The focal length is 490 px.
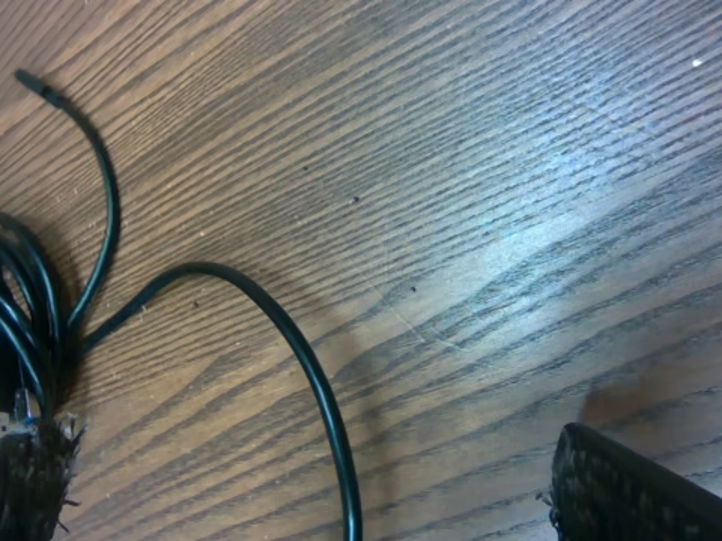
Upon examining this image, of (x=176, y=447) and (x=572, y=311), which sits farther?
(x=176, y=447)

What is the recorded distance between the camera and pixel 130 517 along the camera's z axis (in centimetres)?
19.6

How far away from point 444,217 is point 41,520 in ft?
0.40

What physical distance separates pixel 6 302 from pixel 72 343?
0.03 metres

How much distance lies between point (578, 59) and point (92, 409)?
225 millimetres

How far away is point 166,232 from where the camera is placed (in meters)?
0.19

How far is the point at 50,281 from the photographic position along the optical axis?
0.21 meters

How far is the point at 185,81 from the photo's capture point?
0.19 metres

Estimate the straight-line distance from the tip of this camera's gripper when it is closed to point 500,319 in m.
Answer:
0.07

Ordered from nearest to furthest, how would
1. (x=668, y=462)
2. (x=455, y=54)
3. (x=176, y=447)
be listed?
(x=668, y=462) < (x=455, y=54) < (x=176, y=447)

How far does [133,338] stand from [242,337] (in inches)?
2.24

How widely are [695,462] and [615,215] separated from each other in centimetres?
6.3

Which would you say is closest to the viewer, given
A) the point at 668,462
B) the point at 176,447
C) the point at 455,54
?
the point at 668,462

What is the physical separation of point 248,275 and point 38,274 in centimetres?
11.2

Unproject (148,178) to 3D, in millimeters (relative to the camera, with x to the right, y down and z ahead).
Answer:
(-89, -39, 196)

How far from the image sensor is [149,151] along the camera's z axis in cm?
19.7

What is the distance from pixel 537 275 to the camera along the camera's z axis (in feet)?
0.46

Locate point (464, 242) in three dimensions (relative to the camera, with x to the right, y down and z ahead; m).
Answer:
(0.030, -0.008, 0.146)

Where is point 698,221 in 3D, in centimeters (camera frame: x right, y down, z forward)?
(8.1, -1.2, 12.5)

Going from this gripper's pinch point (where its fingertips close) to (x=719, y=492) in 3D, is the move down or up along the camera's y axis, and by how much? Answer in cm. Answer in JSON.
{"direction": "down", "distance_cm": 1.8}

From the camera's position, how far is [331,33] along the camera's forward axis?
0.541 feet

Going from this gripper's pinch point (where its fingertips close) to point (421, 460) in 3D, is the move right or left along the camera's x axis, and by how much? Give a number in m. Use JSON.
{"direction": "right", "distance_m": 0.027}

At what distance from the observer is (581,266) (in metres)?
0.14

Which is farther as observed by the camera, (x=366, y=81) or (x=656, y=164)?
(x=366, y=81)

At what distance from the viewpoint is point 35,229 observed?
0.739ft

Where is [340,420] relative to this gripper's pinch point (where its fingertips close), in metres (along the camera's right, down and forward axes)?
(0.002, 0.013, 0.061)
